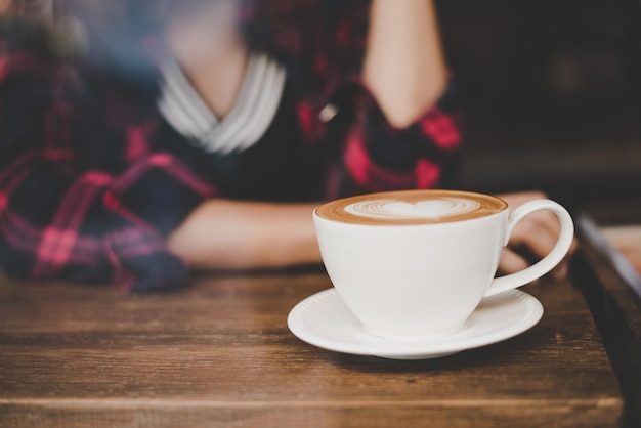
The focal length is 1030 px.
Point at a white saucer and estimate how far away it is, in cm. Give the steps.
Location: (354, 340)
Opposite edges: (291, 330), (537, 322)
Span in the image = √((537 − 291)² + (330 − 322)²) = 246 px
True span ≈ 13.6 cm
Distance from the camera = focal length × true span / span in the image = 1030 × 13.6 / 246 = 56.9 cm
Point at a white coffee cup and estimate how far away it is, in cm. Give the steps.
Location: (424, 256)
Opposite edges: (326, 266), (571, 242)
Span in the image = √((571 − 326)² + (266 − 242)²) = 246 px
True span ≈ 12.9 cm
Distance from the camera = focal length × true span / span in the image = 1030 × 12.9 / 246 = 54.0 cm
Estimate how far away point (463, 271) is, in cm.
53.4
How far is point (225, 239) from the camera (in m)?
0.81
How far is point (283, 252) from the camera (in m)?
0.79
